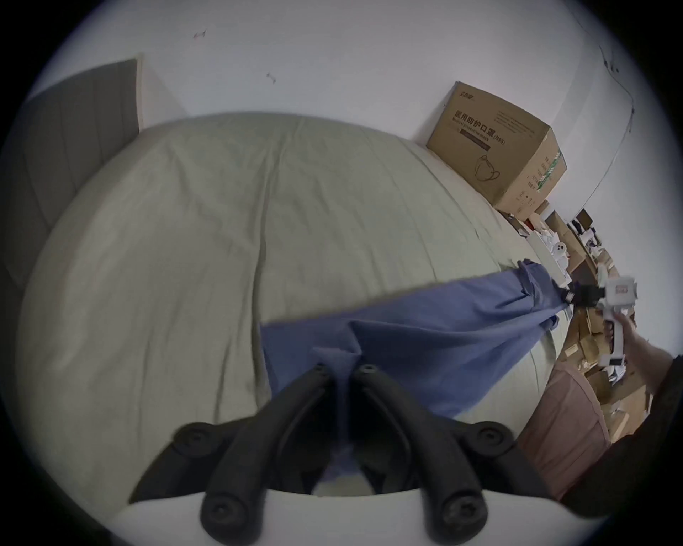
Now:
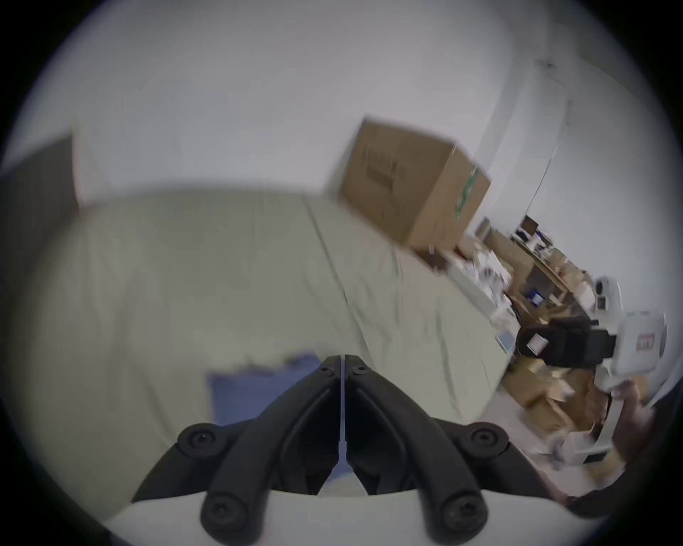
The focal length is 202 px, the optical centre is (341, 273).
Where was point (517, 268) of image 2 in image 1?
[572, 255]
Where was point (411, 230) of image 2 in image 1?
[503, 195]
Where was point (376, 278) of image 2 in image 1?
[482, 228]
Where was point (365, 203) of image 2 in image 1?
[456, 161]
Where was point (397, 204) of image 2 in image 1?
[492, 168]
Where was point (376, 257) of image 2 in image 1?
[474, 211]
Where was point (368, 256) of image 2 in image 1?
[469, 208]
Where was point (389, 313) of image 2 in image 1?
[501, 260]
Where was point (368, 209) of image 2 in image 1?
[459, 167]
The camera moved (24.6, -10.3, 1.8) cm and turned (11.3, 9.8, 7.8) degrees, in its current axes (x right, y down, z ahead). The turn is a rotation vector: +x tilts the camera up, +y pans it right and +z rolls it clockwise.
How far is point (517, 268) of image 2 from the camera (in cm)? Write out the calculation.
Same point in image 1: (572, 255)
Lens distortion: too large to triangulate
Estimated depth ≈ 123.0 cm
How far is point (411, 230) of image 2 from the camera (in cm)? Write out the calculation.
Same point in image 1: (503, 195)
Lens distortion: too large to triangulate
Estimated depth ≈ 80.9 cm
